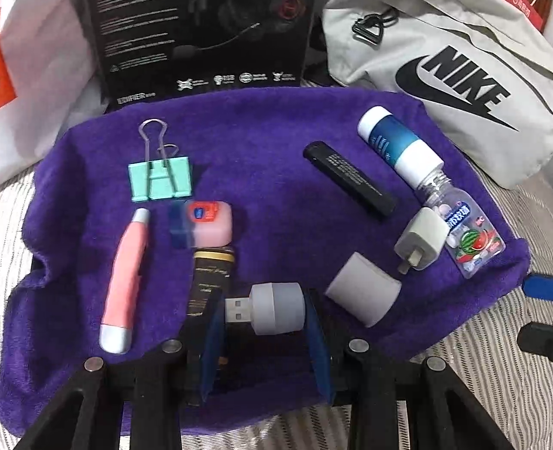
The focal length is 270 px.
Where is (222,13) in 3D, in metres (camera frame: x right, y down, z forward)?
(-0.045, -0.188, 0.175)

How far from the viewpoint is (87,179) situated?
0.160 meters

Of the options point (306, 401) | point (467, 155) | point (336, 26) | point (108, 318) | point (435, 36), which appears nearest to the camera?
point (306, 401)

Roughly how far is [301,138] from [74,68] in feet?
0.714

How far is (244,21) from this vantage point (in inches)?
7.41

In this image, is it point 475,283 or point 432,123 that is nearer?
point 475,283

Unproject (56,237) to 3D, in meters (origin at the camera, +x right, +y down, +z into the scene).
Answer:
(-0.132, 0.007, 0.117)

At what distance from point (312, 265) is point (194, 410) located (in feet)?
0.335

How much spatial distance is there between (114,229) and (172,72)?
0.163 meters

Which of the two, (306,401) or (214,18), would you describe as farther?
(214,18)

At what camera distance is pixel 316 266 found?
0.504 feet

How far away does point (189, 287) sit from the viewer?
13.8 centimetres

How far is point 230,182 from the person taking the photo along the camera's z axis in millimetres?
180

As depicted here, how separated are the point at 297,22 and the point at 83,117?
0.748 ft

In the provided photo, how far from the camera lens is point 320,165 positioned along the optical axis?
0.189 metres

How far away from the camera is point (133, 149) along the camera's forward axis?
0.178 metres

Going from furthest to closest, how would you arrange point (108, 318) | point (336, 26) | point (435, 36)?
1. point (336, 26)
2. point (435, 36)
3. point (108, 318)

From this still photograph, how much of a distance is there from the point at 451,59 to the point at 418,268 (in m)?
0.206

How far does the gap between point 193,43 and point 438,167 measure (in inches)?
9.29

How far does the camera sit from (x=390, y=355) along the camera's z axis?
3.89 inches

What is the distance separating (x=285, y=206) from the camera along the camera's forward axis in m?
0.174

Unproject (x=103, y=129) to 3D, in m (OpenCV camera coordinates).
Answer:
(-0.135, -0.076, 0.164)

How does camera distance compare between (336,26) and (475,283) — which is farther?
(336,26)
